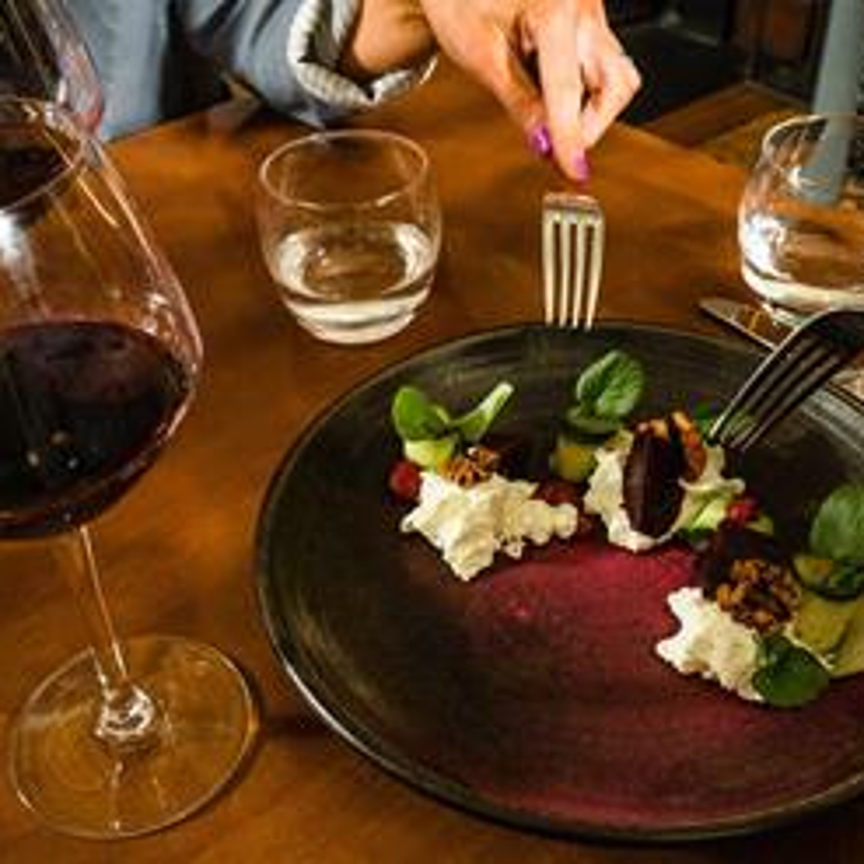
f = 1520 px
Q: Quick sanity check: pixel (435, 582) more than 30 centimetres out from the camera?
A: yes
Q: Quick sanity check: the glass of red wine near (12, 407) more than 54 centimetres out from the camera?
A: no
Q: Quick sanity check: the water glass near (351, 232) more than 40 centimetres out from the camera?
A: yes
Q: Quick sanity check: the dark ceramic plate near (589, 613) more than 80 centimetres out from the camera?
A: no
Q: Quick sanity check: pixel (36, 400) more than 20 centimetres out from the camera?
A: yes
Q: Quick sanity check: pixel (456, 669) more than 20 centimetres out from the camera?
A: yes
